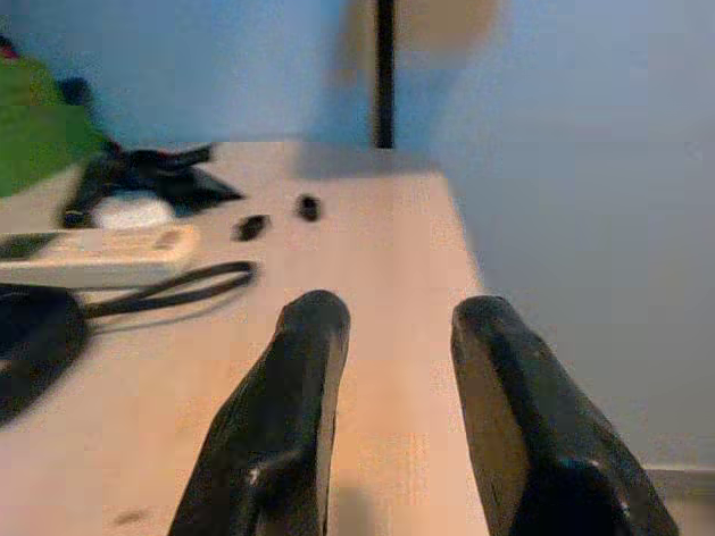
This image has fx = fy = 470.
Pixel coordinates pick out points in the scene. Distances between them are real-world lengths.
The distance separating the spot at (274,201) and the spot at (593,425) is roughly 38.1 cm.
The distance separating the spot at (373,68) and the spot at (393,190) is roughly 15.5 cm.
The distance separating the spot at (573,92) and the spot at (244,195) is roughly 38.5 cm.
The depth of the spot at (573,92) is 52.0 cm.
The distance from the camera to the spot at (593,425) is 6.1 cm.
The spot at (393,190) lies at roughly 44.5 cm from the camera.
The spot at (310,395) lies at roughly 6.4 cm from the camera.
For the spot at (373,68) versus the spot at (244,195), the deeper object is the spot at (373,68).
